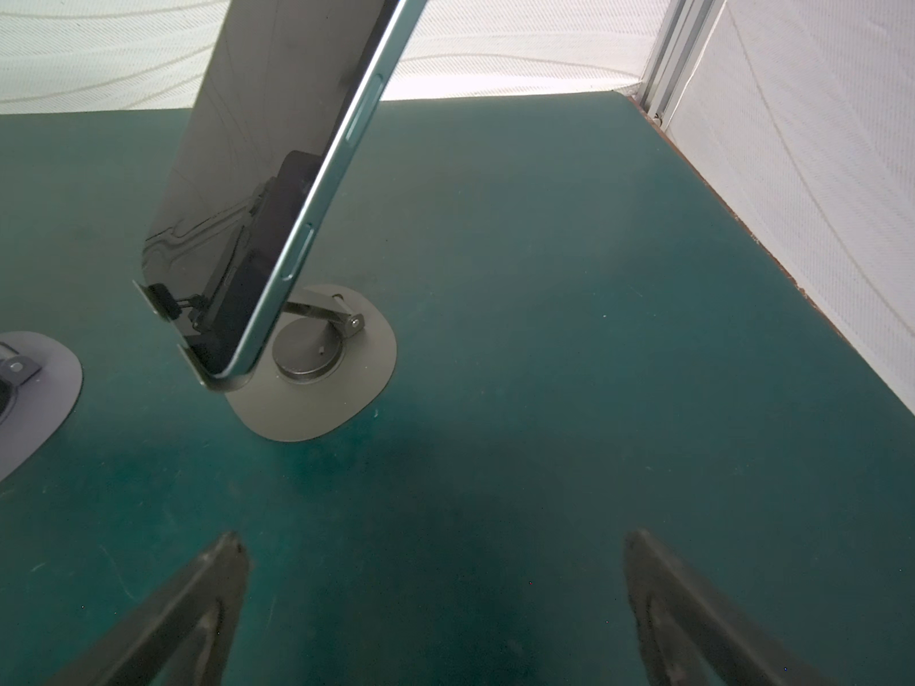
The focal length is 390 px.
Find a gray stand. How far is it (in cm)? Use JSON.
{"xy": [293, 403], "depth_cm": 17.8}
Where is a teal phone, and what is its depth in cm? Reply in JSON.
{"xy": [304, 58], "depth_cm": 11.2}
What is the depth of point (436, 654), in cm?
12.8
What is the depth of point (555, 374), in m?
0.193
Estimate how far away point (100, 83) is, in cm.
34.1
